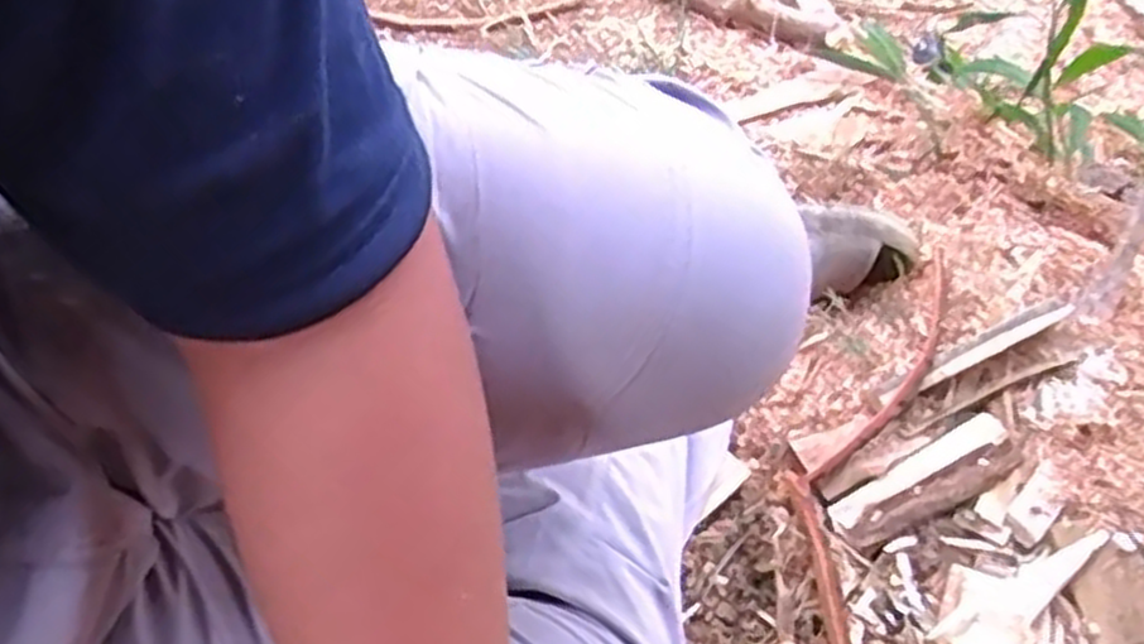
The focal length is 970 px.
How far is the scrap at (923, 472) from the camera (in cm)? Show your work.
Edges: (841, 534), (1007, 430)
Real size ~ 15.5 cm
Size in the image = sqrt((1007 - 841)**2 + (534 - 430)**2) = 196 px
Depth = focal length * real size / size in the image = 970 * 15.5 / 196 = 76.7 cm
